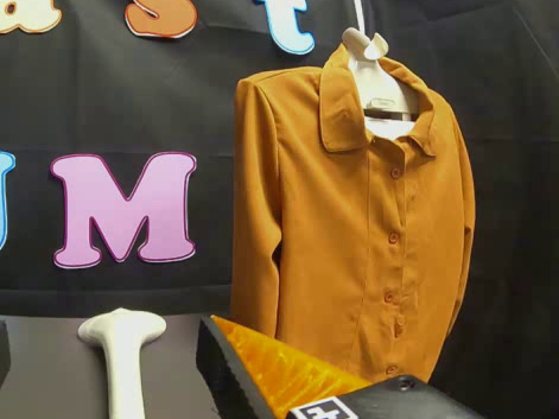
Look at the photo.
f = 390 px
proximity winner the grey desk near (48, 391) vs pixel (311, 349): the grey desk near (48, 391)
camera-to-pixel (95, 414) distance: 12.1 in
pixel (19, 353) depth: 15.2 in
